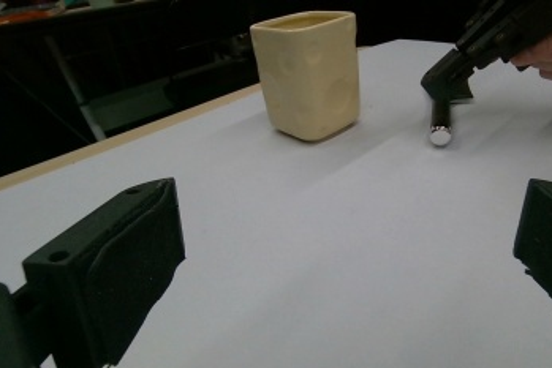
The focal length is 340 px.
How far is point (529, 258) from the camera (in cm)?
8.7
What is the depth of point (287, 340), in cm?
17.6
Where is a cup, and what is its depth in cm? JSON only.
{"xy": [304, 43], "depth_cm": 29.5}
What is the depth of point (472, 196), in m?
0.258
